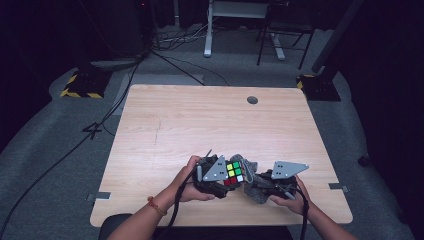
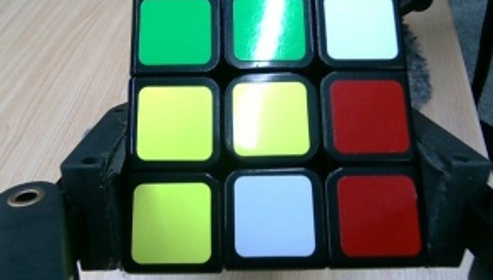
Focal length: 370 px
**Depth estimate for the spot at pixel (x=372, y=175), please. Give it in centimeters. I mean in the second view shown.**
8.5 centimetres from the camera.

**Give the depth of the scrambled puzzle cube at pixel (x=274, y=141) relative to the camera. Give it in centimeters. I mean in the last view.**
The depth is 8.6 centimetres.

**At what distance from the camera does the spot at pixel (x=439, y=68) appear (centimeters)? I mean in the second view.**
I'd estimate 26.2 centimetres.

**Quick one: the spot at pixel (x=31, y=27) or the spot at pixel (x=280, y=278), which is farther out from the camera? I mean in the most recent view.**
The more distant is the spot at pixel (x=31, y=27).

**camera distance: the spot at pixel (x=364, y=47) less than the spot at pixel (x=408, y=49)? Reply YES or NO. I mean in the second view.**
YES

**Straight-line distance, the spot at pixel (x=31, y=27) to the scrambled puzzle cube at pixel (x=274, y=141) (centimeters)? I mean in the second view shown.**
Looks like 41.4 centimetres.

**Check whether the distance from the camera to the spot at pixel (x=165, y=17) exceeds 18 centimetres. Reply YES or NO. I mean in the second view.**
NO

